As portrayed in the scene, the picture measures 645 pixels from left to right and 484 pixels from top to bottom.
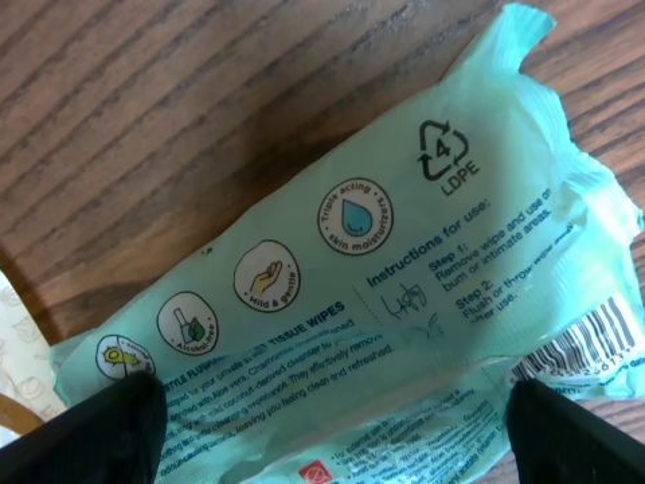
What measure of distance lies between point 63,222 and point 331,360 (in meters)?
0.070

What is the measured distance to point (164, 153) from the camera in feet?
0.312

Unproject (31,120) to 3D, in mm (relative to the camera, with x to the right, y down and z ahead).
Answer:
(-63, -26, 95)

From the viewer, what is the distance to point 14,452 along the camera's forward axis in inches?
2.43

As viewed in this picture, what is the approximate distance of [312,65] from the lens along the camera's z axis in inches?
3.43

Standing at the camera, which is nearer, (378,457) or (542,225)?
(542,225)

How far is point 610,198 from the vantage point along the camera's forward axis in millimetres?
82

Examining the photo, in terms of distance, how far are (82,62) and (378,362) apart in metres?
0.087

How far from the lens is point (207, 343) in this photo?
90 mm

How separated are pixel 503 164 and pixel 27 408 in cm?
11.5

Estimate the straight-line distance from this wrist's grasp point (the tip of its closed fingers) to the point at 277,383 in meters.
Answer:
0.012

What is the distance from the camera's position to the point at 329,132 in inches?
3.58

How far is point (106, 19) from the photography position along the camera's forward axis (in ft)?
0.288

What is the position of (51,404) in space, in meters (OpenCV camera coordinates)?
(-0.063, 0.038, 0.102)

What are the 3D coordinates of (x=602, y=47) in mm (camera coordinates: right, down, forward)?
(54, -37, 82)

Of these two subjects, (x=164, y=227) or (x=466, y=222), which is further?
(x=164, y=227)

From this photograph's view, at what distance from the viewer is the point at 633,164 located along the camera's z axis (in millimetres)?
88

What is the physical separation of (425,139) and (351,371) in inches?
1.90

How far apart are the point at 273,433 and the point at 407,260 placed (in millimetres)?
50

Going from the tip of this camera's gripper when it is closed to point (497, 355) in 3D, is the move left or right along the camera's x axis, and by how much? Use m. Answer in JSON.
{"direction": "right", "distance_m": 0.034}

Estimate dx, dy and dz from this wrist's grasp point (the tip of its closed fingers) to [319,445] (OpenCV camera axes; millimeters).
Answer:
(-2, 12, 2)

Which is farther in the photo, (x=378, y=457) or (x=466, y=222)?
(x=378, y=457)

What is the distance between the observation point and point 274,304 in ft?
0.280

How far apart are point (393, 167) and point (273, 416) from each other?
0.059 metres
